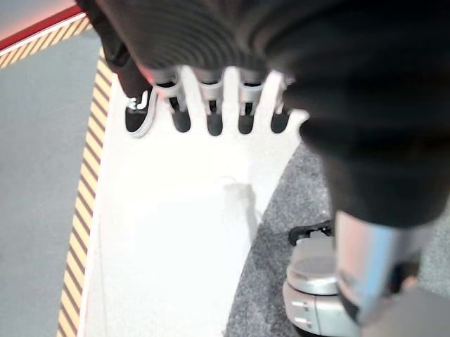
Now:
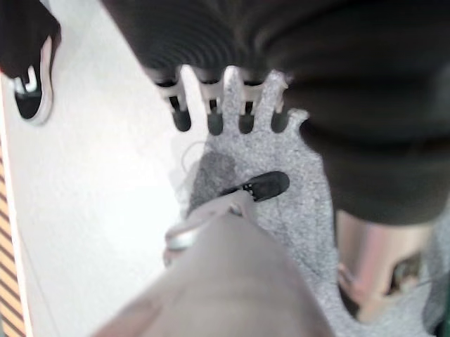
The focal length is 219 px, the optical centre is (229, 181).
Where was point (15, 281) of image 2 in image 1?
[83, 274]
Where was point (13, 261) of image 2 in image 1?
[85, 254]
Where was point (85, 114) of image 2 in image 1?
[177, 133]
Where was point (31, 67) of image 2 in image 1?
[145, 92]
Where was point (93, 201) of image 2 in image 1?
[168, 212]
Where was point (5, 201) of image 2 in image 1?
[93, 198]
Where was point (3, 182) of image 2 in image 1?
[96, 180]
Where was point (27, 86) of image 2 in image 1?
[138, 105]
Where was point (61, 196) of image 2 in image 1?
[141, 202]
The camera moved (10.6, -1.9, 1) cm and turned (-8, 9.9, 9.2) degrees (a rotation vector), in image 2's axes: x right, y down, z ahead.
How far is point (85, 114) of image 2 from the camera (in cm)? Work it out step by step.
In image 1: (177, 133)
Lens distortion: small
With the camera's turn undone = (177, 133) rotated by (8, -9.9, -9.2) degrees = (121, 109)
Shift in x = 121 - 85 = 36 px
Pixels from centre = 121 - 229 = -108 px
Depth = (focal length * move right - pixels from centre * move ahead) / shift = (219 * 10.6 - (-108) * 1) / 36 = (2321.4 - (-108)) / 36 = 2429.4 / 36 = 67.5 cm
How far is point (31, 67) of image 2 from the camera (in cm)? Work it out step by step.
In image 1: (145, 92)
Lens distortion: small
With the camera's turn undone = (145, 92) rotated by (8, -9.9, -9.2) degrees = (71, 64)
Shift in x = 71 - 31 = 40 px
Pixels from centre = 71 - 229 = -158 px
Depth = (focal length * move right - pixels from centre * move ahead) / shift = (219 * 10.6 - (-158) * 1) / 40 = (2321.4 - (-158)) / 40 = 2479.4 / 40 = 62.0 cm
